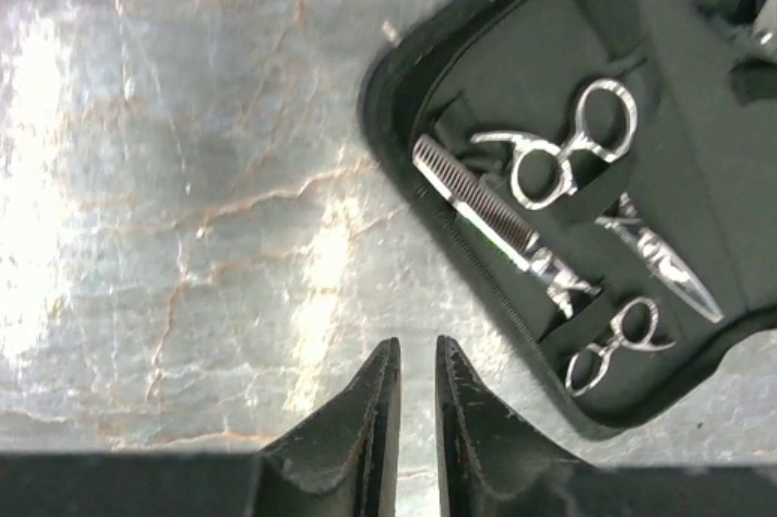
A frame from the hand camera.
Forward gap along the approach axis between gripper tips and the scissors near (527, 144) (centimeters)? Leave out the unit. -> 9.0
In 3D, how far are the fingertips from the black pouch near (731, 174) (centimeters)? Leave out the unit. -> 18.4
lateral offset of the scissors near (527, 144) from the gripper fingers (centimeters)? Leave out the unit. Positive means left. -> -3.9
Tell me whether the jaws would still fall short of the black strap near (756, 81) once pushed 5 cm along their axis. (Y/N) -> Y
